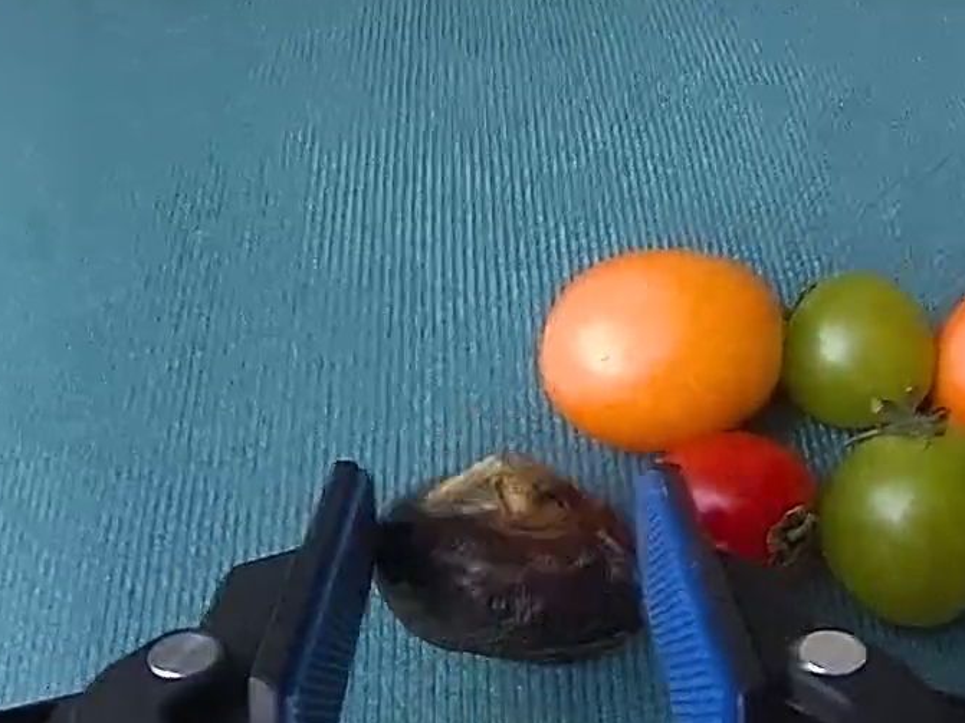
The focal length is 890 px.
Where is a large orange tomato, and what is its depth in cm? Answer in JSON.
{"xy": [665, 341], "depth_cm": 14.5}
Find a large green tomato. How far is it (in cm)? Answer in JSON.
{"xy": [921, 516], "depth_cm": 12.2}
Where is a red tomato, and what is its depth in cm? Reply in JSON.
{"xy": [744, 483], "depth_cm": 13.3}
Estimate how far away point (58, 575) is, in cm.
14.4
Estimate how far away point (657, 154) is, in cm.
21.5
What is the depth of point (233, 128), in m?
0.224
